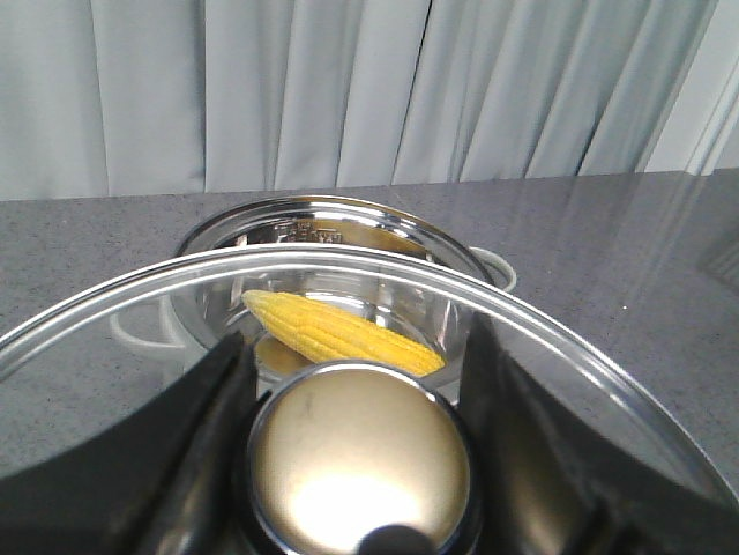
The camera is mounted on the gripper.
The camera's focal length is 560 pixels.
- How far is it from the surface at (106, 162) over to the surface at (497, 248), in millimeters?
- approximately 502 mm
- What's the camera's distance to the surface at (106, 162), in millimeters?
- approximately 684 mm
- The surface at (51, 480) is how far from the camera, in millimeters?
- approximately 68 mm
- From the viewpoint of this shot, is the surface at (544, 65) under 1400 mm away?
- yes
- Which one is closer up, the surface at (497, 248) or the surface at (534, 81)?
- the surface at (497, 248)
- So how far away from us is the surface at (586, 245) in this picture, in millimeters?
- approximately 805 mm
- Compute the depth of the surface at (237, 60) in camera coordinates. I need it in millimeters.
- approximately 669 mm
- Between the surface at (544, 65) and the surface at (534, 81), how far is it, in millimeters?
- approximately 27 mm
